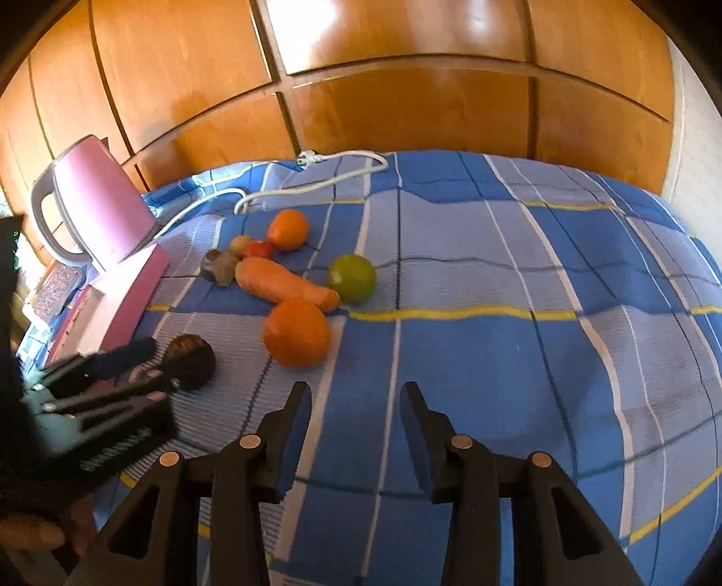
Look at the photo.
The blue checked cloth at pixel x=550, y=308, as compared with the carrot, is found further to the right in the image.
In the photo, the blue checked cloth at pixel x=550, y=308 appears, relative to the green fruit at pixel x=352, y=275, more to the right.
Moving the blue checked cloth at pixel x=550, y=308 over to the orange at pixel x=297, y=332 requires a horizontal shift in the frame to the left.
